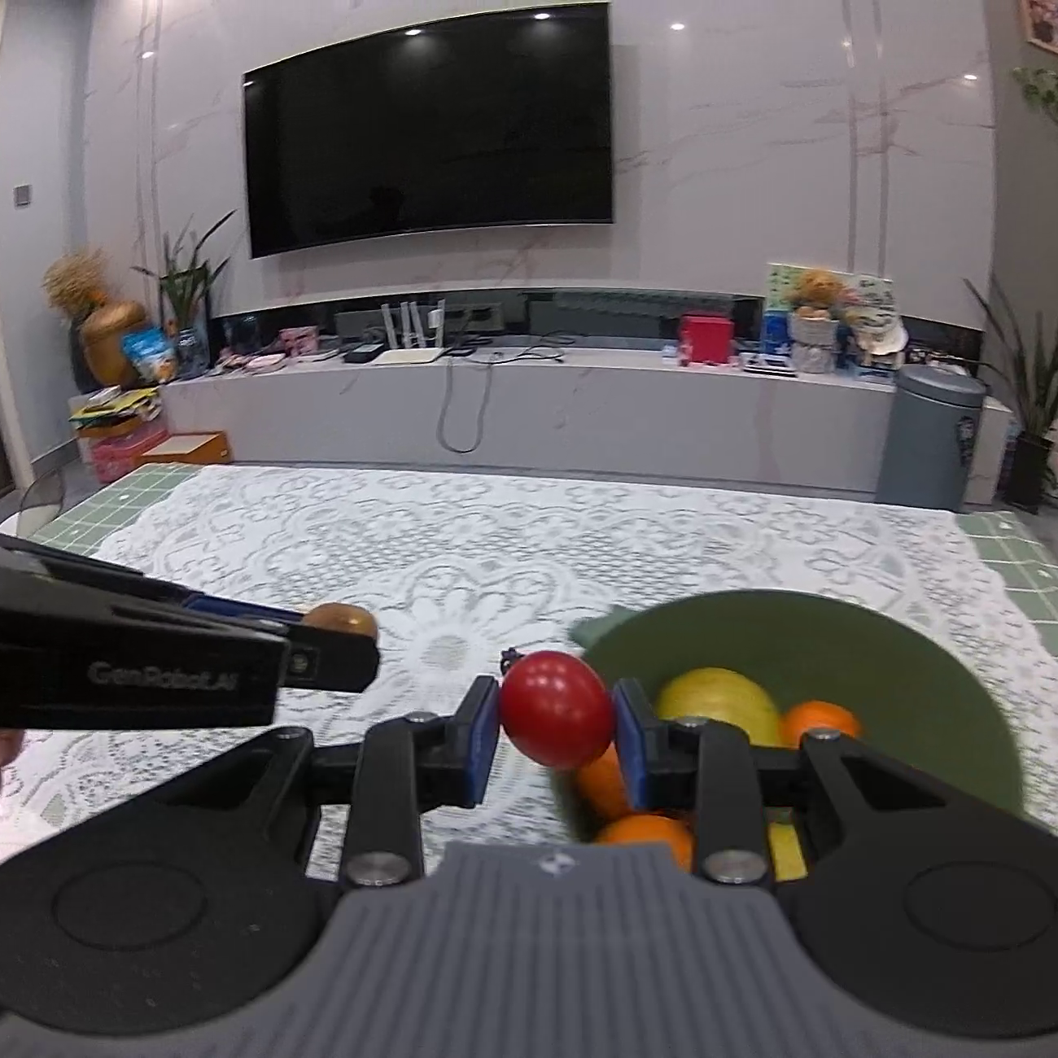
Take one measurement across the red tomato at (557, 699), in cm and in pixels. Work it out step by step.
Physical size ≈ 2.8 cm
Opposite edges: (557, 651), (557, 771)
Size in pixels = 771 − 651 = 120 px
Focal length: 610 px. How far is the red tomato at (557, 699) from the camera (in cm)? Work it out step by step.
Distance = focal length × physical size / size in pixels = 610 × 2.8 / 120 = 14.2 cm
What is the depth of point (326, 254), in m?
1.77
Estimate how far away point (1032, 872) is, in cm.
4.5
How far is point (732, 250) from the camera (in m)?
1.58
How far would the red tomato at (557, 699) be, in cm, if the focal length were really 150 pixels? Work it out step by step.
Distance = focal length × physical size / size in pixels = 150 × 2.8 / 120 = 3.5 cm
